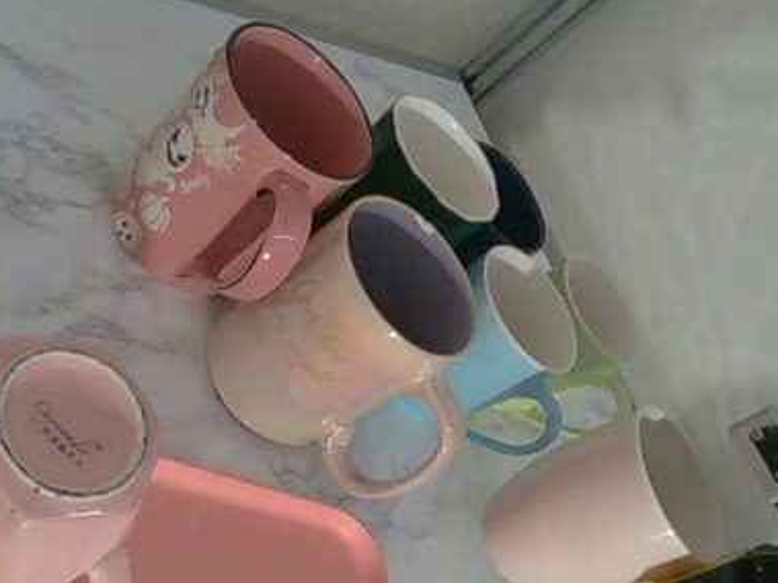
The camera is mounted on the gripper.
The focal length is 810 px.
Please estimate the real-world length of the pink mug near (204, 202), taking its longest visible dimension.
Roughly 137 mm.

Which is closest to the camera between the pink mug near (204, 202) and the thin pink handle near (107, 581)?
The thin pink handle.

